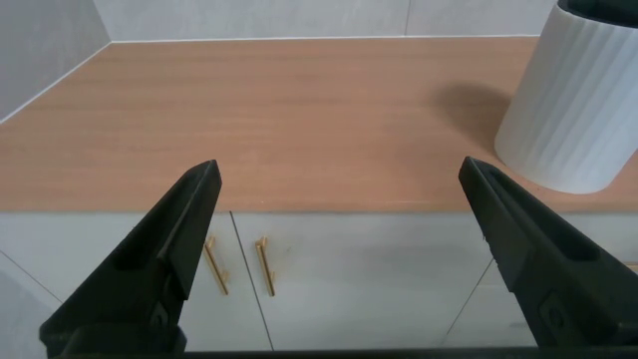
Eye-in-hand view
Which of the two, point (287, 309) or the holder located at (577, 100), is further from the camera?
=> point (287, 309)
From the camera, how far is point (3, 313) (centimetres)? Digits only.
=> 57.7
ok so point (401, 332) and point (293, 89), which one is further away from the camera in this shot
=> point (401, 332)
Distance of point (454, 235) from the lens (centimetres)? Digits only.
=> 48.4
